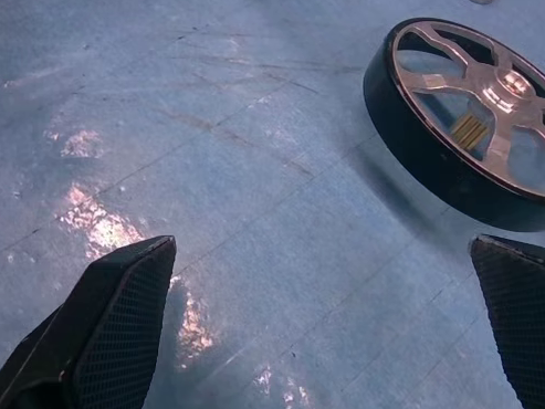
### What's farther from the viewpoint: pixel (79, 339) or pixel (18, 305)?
pixel (18, 305)

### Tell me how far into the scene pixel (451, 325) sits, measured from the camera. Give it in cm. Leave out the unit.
14.0

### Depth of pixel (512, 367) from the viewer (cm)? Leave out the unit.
8.5

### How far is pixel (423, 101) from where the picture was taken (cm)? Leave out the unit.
17.0

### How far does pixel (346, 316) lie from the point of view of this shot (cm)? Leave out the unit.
13.5

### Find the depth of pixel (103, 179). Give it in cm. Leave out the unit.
13.8

